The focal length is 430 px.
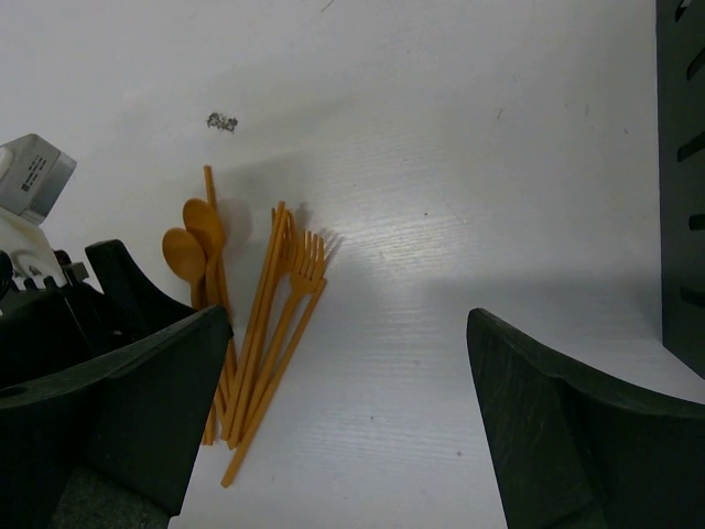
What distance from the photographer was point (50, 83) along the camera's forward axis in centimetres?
40.6

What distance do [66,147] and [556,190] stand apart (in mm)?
422

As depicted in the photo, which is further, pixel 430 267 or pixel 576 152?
pixel 430 267

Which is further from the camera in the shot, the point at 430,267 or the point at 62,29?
the point at 62,29

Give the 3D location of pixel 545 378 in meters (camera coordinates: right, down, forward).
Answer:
(0.036, 0.023, 0.085)

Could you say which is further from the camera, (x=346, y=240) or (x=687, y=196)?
(x=346, y=240)

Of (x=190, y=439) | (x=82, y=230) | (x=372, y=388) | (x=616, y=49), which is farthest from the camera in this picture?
(x=82, y=230)

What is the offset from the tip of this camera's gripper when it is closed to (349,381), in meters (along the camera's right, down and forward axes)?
(-0.003, 0.064, 0.148)

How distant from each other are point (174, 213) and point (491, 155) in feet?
0.822

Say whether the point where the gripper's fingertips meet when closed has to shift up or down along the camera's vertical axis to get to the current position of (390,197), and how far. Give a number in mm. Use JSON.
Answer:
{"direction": "up", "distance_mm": 60}

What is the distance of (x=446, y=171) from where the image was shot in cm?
26.7

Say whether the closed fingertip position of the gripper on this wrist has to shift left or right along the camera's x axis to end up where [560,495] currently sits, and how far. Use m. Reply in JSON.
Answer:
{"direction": "right", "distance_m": 0.042}

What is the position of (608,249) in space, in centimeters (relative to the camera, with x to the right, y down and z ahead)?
(13.5, -0.6, 23.5)

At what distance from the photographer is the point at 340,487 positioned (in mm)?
303

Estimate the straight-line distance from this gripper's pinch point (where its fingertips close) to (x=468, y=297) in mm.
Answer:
136

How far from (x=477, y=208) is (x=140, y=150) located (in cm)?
28.5

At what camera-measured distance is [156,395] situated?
3.89 inches

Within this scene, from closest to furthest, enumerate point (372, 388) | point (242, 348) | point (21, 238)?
point (21, 238)
point (372, 388)
point (242, 348)

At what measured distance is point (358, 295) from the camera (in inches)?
11.51

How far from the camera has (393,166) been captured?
28.0 cm

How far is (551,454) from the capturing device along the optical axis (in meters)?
0.083

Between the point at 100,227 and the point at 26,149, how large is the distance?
7.75 inches

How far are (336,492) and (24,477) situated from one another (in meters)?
0.277

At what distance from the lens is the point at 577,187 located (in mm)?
240

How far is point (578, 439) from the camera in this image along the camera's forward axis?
72 millimetres

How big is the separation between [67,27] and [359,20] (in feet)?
0.970

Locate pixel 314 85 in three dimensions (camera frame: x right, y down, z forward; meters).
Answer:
(-0.033, -0.122, 0.300)
